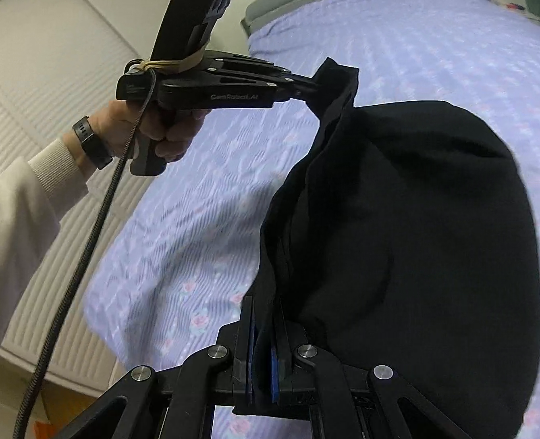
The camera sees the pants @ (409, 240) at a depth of 6 in.
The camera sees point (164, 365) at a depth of 10 in.
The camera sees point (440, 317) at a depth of 5 in.
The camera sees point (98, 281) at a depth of 18 in.
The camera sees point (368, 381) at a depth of 2 in.
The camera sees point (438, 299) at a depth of 5 in.
